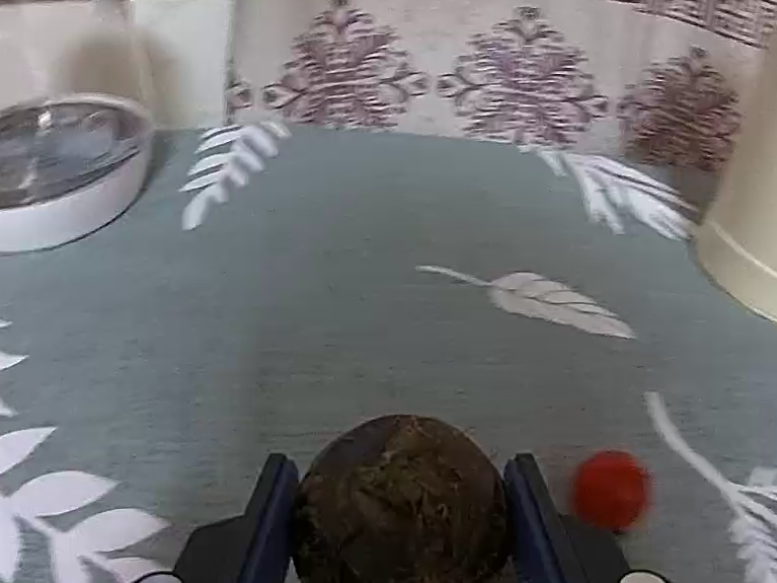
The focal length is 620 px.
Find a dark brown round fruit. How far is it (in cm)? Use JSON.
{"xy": [399, 510], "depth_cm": 10.1}
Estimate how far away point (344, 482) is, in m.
0.11
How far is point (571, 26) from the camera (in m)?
0.46
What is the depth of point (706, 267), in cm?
37.3
